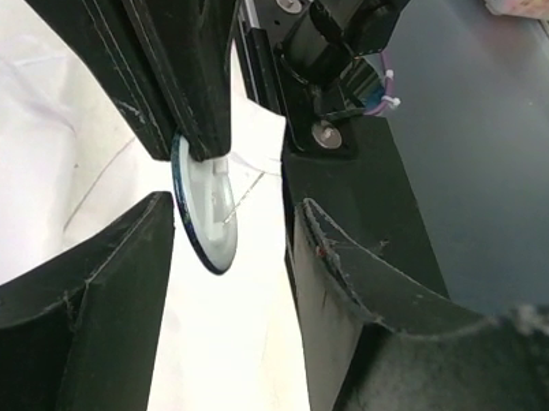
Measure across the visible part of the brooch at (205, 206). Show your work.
Real span ≈ 2.9 cm
Edges: (199, 161), (215, 274)
Apparent span = √((215 − 199)² + (274 − 161)²) = 114 px
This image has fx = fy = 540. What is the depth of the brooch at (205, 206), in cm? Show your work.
Distance = focal length × real span / apparent span = 540 × 2.9 / 114 = 13.7 cm
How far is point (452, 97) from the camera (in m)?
0.61
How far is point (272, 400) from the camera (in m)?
0.33
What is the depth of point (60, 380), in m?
0.07
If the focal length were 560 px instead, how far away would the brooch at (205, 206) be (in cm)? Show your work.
Distance = focal length × real span / apparent span = 560 × 2.9 / 114 = 14.2 cm
